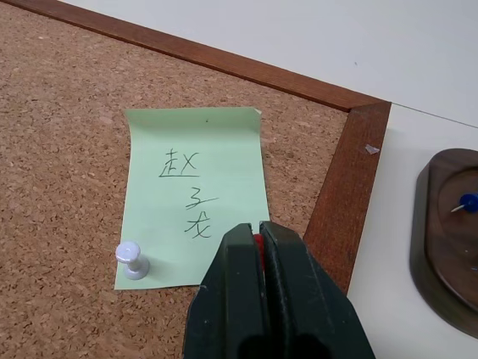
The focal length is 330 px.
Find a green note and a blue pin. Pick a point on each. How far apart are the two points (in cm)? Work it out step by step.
Green note: at (197, 174), depth ~ 12.7 cm
Blue pin: at (472, 203), depth ~ 12.5 cm
Gap across the image ~ 10.6 cm
Depth gap = 12.7 - 12.5 = 0.2 cm
Straight-line distance = sqrt(gap across the image**2 + depth gap**2) = sqrt(10.6**2 + 0.2**2) = 10.6 cm
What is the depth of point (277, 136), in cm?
14.5
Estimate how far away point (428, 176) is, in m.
0.14
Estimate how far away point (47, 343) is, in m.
0.09
